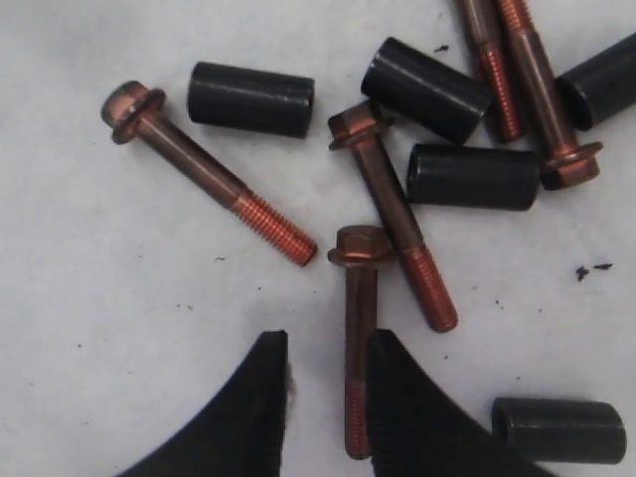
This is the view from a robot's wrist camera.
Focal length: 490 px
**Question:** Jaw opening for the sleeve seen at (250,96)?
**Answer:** 0.7 inches.

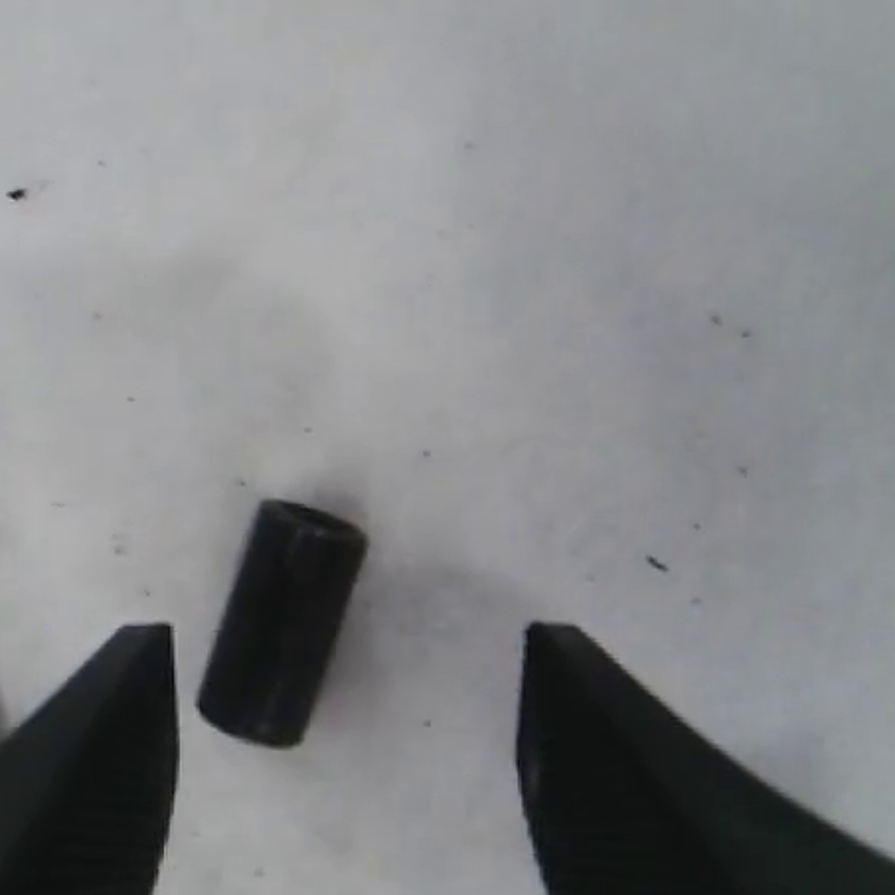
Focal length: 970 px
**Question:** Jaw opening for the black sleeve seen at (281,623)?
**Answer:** 0.7 inches.

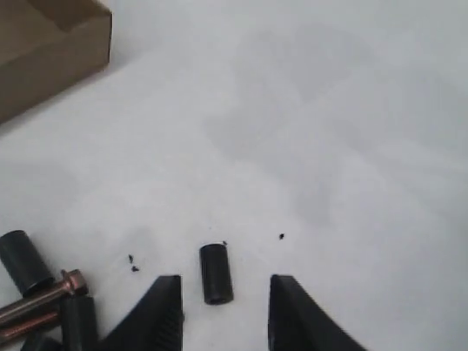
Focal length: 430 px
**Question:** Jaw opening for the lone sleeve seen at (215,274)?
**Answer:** 0.7 inches.

